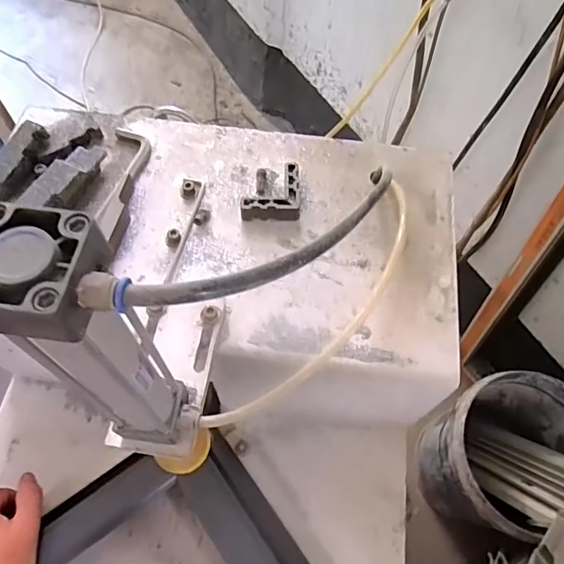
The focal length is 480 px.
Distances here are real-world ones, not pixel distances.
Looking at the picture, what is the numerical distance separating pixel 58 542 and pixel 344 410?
0.329 metres

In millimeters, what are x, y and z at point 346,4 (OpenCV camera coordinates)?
(167, -720, 1256)

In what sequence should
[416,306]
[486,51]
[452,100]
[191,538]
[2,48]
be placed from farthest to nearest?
[2,48], [452,100], [486,51], [191,538], [416,306]

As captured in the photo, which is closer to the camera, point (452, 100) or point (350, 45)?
point (452, 100)

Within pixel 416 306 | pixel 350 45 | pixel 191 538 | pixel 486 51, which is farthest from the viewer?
pixel 350 45

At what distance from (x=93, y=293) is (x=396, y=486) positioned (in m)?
0.488

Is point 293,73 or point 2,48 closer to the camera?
point 293,73

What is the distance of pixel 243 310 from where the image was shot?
17.65 inches

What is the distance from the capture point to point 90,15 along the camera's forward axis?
6.870 ft

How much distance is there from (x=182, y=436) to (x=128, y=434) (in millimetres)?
43

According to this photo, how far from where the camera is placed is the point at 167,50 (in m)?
2.090

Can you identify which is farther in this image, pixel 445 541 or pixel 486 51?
pixel 445 541

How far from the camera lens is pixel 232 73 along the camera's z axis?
6.293ft

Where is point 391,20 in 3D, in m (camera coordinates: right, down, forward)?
(0.276, -0.658, 1.220)

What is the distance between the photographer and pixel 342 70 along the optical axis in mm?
1388

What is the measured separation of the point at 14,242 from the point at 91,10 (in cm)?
236.6

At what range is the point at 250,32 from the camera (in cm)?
168.3

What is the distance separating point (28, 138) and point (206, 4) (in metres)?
1.672

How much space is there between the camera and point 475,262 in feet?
3.974

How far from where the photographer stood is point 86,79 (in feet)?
6.492

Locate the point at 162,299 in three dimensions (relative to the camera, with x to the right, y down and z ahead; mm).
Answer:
(-45, 7, 184)

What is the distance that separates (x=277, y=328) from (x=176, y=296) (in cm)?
25.9

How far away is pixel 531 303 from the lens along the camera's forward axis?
1113 millimetres
